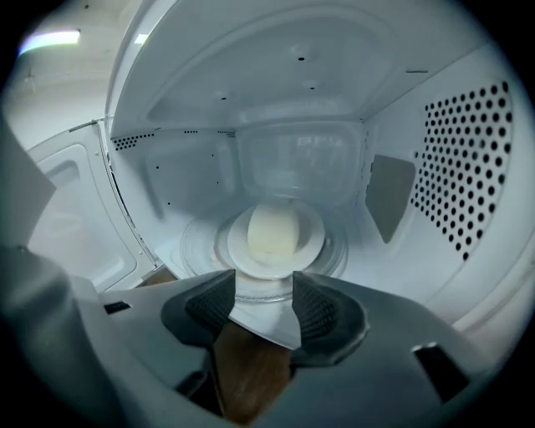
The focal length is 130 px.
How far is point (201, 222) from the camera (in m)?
0.223
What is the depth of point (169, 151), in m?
0.162
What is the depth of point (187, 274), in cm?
12.9
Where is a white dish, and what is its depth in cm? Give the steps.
Position in the image: (272, 234)
Edges: (248, 231), (298, 236)
Span in pixels = √((298 − 248)² + (236 − 231)²) = 50 px
Actual span ≈ 5.8 cm
Distance = focal length × actual span ÷ span in pixels = 130 × 5.8 ÷ 50 = 15.1 cm
